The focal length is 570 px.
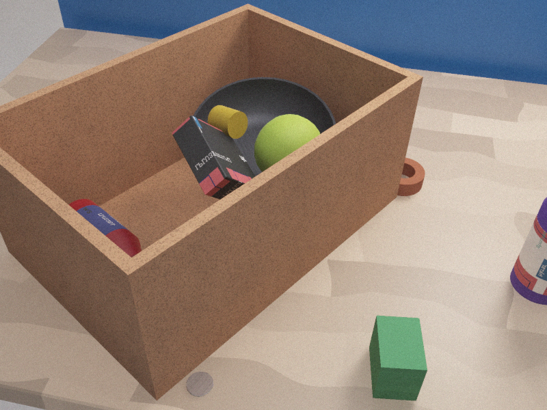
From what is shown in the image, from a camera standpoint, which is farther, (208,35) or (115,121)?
(208,35)

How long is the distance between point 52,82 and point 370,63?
0.534 metres

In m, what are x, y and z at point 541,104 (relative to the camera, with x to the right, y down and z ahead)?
(0.414, -0.155, 0.887)

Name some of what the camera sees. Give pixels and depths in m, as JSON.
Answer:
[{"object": "box", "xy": [212, 158], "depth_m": 0.531}, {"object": "coin", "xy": [199, 384], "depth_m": 0.520}, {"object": "cylinder", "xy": [228, 121], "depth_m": 0.585}, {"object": "block", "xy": [397, 358], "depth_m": 0.489}]

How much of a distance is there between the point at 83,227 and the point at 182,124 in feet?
0.545

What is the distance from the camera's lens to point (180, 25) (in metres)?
1.031

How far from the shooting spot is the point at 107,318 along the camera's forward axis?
0.490 m

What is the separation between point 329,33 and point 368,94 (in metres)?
0.370

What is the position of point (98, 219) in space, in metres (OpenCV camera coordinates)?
(-0.183, 0.015, 0.601)

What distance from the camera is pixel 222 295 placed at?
508 millimetres

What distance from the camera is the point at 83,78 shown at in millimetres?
589

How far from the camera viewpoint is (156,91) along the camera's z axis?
0.673m

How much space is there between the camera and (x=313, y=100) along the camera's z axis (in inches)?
26.34

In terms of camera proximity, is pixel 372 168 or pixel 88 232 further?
pixel 372 168

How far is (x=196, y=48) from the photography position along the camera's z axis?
68.8 cm

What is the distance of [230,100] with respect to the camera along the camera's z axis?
2.234ft

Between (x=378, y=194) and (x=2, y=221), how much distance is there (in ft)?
1.341

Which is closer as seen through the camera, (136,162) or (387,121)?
(387,121)
